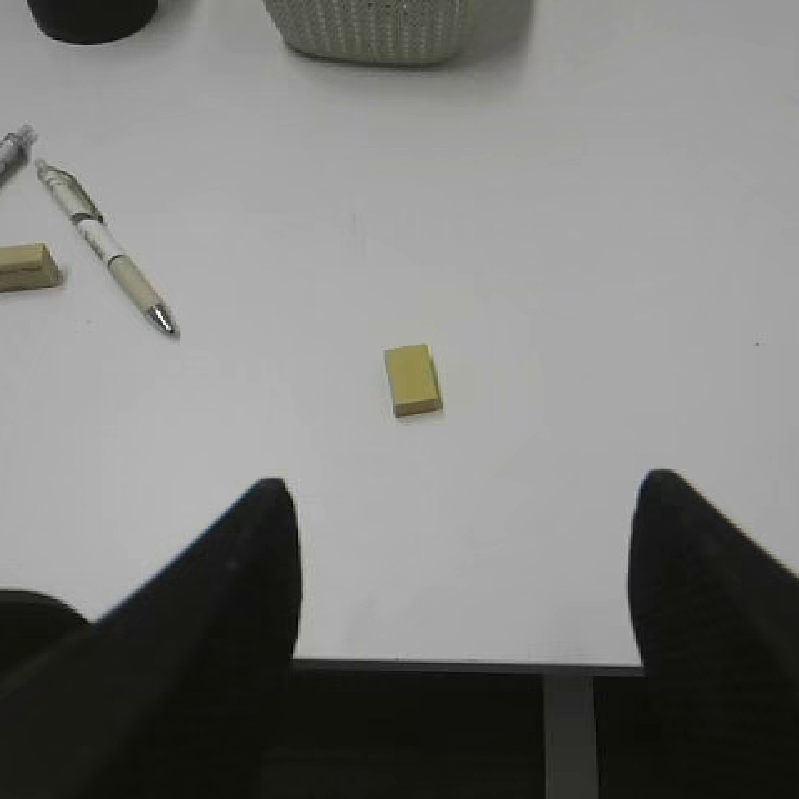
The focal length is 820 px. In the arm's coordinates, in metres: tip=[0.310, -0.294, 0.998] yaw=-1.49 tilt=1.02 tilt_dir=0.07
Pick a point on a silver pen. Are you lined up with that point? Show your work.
Silver pen: pixel (62, 183)
Where the gripper would land if lowered straight down: (455, 770)
Gap right in the picture ~ -0.210 m
Gap up in the picture ~ 0.287 m
Picture right, in the arm's axes = (cos(yaw), sin(yaw)) = (cos(-1.49), sin(-1.49)) = (0.081, -0.997)
Picture up, in the arm's axes = (-sin(yaw), cos(yaw)) = (0.997, 0.081)
Move = gap right * picture right + gap up * picture up = -0.210 * (0.081, -0.997) + 0.287 * (0.997, 0.081) = (0.269, 0.233) m
Goal = tip + move = (0.310, -0.294) + (0.269, 0.233) = (0.579, -0.061) m
Length of the move = sqrt(0.269**2 + 0.233**2) = 0.356 m
Lined up (within 0.02 m)? 0.356 >= 0.02, so no
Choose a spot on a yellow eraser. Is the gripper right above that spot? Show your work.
Yellow eraser: pixel (410, 367)
Where the gripper would land if lowered straight down: (455, 770)
Gap right in the picture ~ -0.021 m
Gap up in the picture ~ 0.168 m
Picture right, in the arm's axes = (cos(yaw), sin(yaw)) = (cos(-1.49), sin(-1.49)) = (0.081, -0.997)
Picture up, in the arm's axes = (-sin(yaw), cos(yaw)) = (0.997, 0.081)
Move = gap right * picture right + gap up * picture up = -0.021 * (0.081, -0.997) + 0.168 * (0.997, 0.081) = (0.166, 0.035) m
Goal = tip + move = (0.310, -0.294) + (0.166, 0.035) = (0.476, -0.259) m
Length of the move = sqrt(0.166**2 + 0.035**2) = 0.170 m
Lined up (within 0.02 m)? 0.170 >= 0.02, so no
